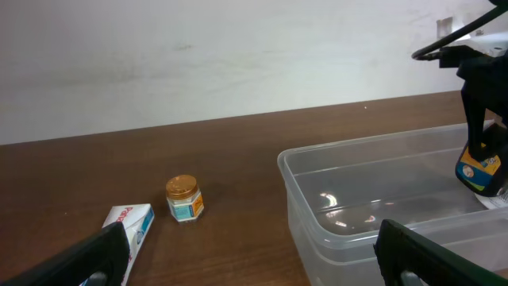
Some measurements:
- What does the jar located at (184,197) measure lengthwise?
- ~6.0 cm.
- How wide is the jar located at (184,197) from the gripper's point of view?
- ~4.1 cm.
- Depth to the jar located at (184,197), please.
- ~31.7 cm.
- Quick one: depth of the box located at (362,181)?
- ~32.2 cm.
- The box located at (362,181) from the jar located at (184,197), distance?
- ~22.2 cm.
